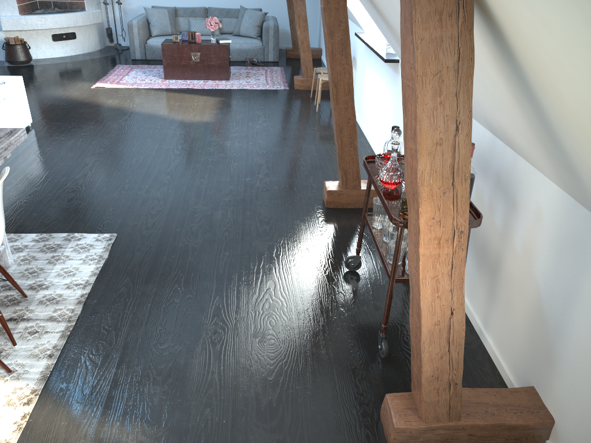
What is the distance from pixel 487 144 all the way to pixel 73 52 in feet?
26.6

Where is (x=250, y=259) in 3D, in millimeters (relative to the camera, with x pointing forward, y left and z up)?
(3165, 277, -237)

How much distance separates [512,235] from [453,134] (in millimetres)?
1078

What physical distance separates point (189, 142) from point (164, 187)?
1063 mm

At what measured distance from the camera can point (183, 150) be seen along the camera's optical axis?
15.7 feet

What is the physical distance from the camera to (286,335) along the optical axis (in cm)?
256

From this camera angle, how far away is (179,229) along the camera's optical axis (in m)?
3.48

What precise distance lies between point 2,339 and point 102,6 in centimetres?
828

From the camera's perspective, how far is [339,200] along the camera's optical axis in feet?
12.4

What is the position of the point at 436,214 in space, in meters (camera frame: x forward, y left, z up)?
(1.49, -0.41, 0.02)

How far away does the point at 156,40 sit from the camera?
8.36 meters

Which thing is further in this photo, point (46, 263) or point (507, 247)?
point (46, 263)

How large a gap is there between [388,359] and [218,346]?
0.81 m

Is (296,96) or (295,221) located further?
(296,96)

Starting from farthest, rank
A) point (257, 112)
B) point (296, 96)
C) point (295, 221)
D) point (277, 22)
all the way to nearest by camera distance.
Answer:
1. point (277, 22)
2. point (296, 96)
3. point (257, 112)
4. point (295, 221)

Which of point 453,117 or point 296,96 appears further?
point 296,96

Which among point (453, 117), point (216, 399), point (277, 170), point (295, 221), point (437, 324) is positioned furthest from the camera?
point (277, 170)

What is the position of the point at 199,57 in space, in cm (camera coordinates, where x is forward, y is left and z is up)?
(714, 133, 229)

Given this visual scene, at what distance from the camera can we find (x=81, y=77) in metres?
7.27

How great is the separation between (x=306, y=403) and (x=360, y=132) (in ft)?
12.2

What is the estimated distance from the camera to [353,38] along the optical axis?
5.99 m

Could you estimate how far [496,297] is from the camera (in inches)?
95.5

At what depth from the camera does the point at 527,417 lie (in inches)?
76.9
